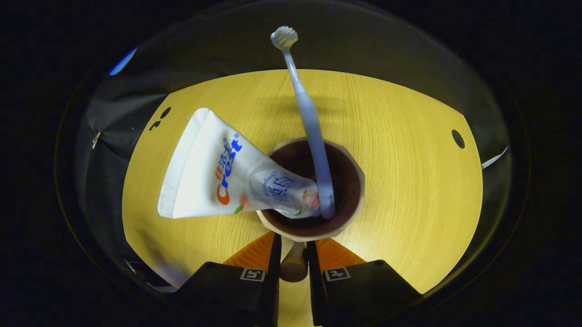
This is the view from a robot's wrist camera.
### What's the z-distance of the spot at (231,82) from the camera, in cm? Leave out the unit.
28.9

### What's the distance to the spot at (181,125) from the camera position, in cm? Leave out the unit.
26.5

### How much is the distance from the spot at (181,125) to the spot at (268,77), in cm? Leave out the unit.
24.5

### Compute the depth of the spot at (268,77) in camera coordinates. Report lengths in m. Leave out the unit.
0.270

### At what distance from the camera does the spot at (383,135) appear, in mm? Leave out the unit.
184

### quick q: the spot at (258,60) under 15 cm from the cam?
no

